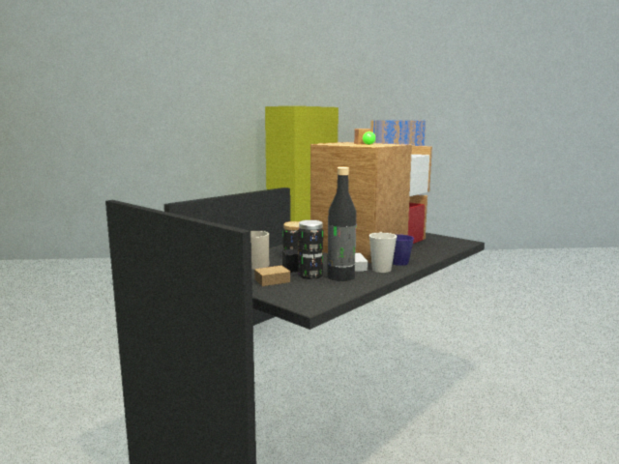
How far is the jar at (310,249) from where the picture was taken in metres?
Answer:
1.31 metres
How far is the bottle at (341,232) from where the picture was taken in metres?
Answer:
1.29 metres
How far is the cup at (382,251) from where the picture was taken in metres?
Answer:
1.38 metres
How far is the cube at (290,260) from where the picture was taken in metres?
Answer:
1.39 metres
How far is the spot at (434,354) from where the picture was taken in metres?
Answer:
2.61 metres
How far is the spot at (259,222) from where the picture was taken in metres?
Answer:
2.87 metres
